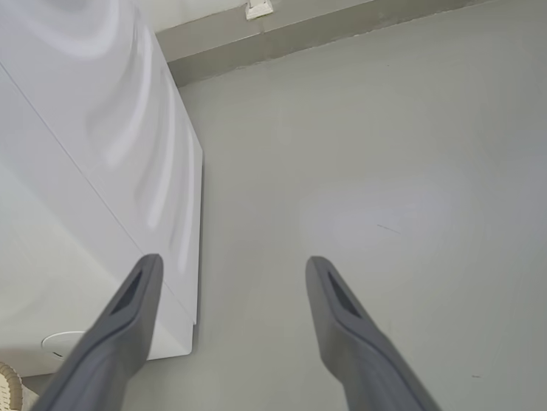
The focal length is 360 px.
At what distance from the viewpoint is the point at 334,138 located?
67.1 centimetres

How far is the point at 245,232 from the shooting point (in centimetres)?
56.9

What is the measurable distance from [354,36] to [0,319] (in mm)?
902

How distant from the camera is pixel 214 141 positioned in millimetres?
746

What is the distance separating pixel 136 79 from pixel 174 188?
0.15 m

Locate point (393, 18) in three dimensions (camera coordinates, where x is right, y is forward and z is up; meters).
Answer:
(0.276, 0.879, 0.436)

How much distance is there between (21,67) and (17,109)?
1.33 inches

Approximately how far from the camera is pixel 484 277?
17.65 inches

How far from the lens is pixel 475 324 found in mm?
415

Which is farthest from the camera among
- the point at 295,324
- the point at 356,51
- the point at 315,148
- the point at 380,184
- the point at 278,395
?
the point at 356,51

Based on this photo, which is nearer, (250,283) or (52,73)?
(52,73)

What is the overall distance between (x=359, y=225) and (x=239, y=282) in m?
0.19

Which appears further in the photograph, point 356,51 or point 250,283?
point 356,51

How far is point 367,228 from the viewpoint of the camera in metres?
0.53

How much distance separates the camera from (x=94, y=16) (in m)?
0.35

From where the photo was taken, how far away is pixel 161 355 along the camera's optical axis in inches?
16.97

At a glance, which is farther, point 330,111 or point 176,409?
point 330,111

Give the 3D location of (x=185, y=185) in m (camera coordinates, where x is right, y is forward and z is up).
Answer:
(-0.136, 0.550, 0.031)

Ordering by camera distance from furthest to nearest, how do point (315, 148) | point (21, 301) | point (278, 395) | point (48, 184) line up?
point (315, 148) > point (278, 395) > point (21, 301) > point (48, 184)

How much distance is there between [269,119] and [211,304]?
0.42m

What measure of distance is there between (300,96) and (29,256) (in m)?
0.64

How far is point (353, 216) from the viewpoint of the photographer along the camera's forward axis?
545 mm

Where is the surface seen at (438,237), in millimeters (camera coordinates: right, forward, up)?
(210, 497, -42)
